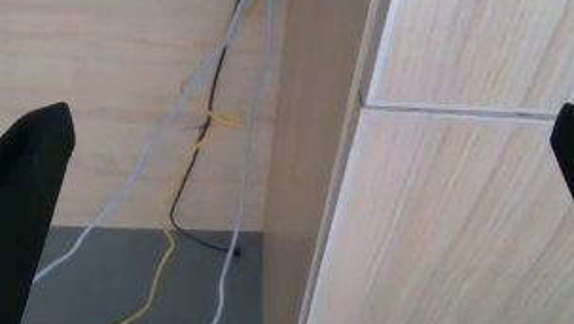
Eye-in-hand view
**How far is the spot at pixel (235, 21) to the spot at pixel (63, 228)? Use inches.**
25.3 in.

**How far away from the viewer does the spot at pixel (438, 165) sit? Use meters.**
0.429 m.

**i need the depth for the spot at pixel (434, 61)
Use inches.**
14.4 in.

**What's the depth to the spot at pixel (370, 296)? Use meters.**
0.551 m.

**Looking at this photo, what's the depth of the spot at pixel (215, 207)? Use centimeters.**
125.9 cm.

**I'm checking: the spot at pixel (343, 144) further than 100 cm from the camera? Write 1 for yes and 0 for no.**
0

